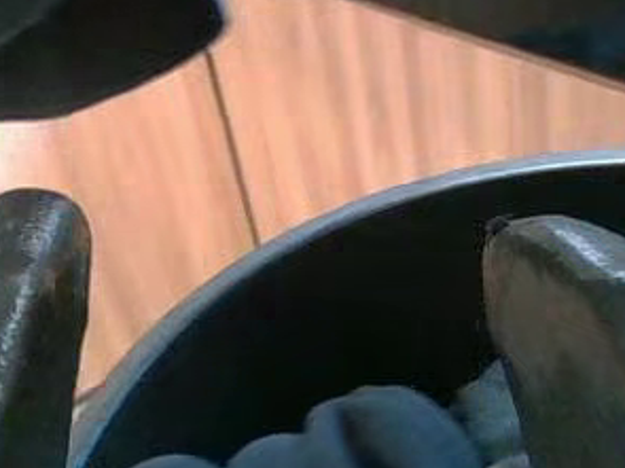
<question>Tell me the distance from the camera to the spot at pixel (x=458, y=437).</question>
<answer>Estimated at 22.0 cm.</answer>
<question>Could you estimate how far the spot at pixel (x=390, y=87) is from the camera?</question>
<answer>Close to 88.6 cm.</answer>
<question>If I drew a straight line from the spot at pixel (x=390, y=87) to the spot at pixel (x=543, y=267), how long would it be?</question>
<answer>Roughly 81.0 cm.</answer>
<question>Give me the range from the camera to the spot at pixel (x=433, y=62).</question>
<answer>The depth is 81.4 cm.</answer>
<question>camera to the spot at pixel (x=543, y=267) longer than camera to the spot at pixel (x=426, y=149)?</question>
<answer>no</answer>
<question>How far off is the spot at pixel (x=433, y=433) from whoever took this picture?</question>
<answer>21.3 cm.</answer>
